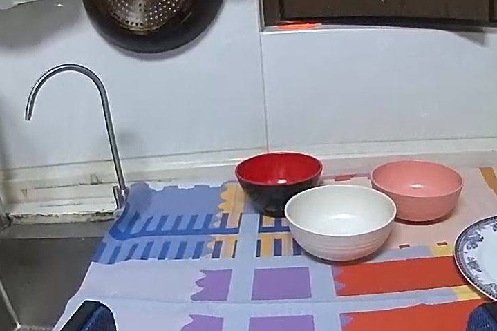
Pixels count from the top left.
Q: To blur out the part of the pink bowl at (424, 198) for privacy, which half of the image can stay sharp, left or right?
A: left
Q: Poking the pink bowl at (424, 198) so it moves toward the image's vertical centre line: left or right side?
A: right
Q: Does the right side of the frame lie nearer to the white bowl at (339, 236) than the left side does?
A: yes
